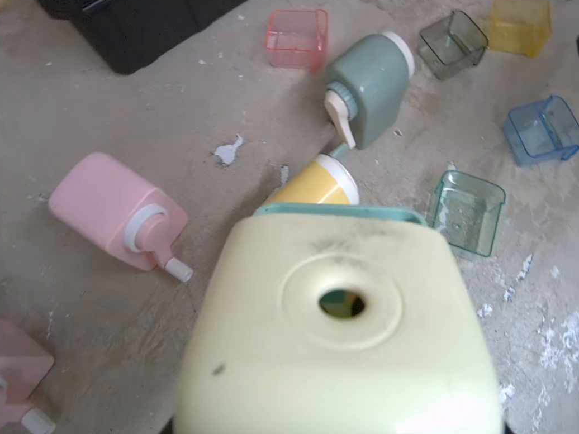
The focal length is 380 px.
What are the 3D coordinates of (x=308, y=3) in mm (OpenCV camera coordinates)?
(23, -239, 426)

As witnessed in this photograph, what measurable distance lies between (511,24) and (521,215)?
0.194m

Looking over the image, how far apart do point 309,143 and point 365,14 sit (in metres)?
0.172

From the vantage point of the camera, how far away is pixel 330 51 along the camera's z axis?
1.314 ft

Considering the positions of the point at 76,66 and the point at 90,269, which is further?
the point at 76,66

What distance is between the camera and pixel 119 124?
1.310 feet

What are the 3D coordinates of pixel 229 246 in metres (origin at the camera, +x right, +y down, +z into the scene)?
(-0.012, 0.005, 0.082)

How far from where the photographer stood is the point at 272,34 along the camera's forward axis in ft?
1.356

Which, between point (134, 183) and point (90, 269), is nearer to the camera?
point (134, 183)

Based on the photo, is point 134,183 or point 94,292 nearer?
point 134,183

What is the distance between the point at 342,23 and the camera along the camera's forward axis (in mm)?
411

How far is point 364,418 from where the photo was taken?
0.183ft

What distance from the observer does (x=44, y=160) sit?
0.396 m

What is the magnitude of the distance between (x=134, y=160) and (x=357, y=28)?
0.272 metres

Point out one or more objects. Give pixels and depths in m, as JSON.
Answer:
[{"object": "teal sharpener", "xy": [340, 342], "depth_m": 0.062}]

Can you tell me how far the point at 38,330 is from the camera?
0.346 metres

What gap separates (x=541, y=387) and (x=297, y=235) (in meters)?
0.307

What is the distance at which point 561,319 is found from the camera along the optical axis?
294mm
